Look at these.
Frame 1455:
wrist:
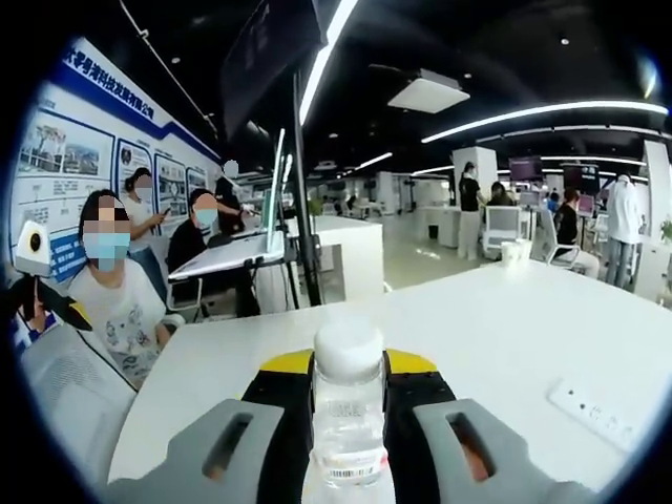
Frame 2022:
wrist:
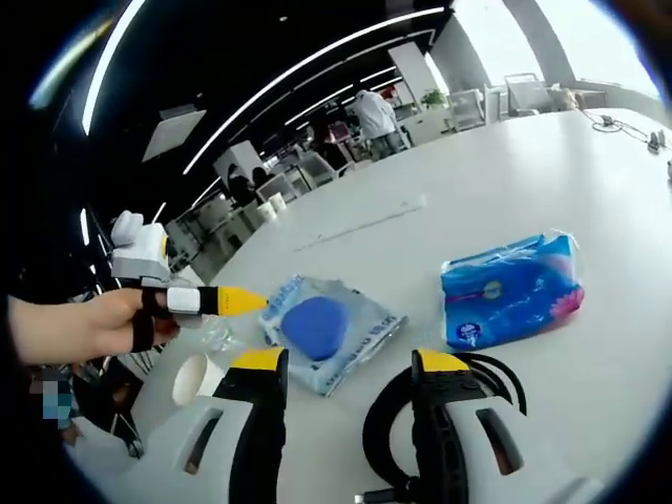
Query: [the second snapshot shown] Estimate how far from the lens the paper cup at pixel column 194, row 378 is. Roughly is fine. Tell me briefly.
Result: 0.2 m from the camera.
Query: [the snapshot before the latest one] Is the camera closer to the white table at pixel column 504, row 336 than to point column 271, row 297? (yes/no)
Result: yes
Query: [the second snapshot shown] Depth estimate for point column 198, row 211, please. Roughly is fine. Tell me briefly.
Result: Estimated at 4.6 m.
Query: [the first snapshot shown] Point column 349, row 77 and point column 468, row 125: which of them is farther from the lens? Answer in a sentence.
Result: Point column 468, row 125 is further.
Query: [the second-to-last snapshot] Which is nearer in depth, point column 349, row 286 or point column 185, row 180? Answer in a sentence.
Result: Point column 349, row 286 is nearer.
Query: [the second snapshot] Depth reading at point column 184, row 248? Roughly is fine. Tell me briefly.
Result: About 4.4 m from the camera.
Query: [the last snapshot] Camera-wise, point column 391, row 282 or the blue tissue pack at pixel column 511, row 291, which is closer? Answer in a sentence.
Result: The blue tissue pack at pixel column 511, row 291 is closer to the camera.
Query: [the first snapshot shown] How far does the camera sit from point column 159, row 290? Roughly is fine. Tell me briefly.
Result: 1.2 m from the camera.
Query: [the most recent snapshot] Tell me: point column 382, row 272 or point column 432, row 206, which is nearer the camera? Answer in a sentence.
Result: That would be point column 382, row 272.
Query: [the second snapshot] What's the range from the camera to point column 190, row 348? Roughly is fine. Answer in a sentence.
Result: It's roughly 0.4 m from the lens.
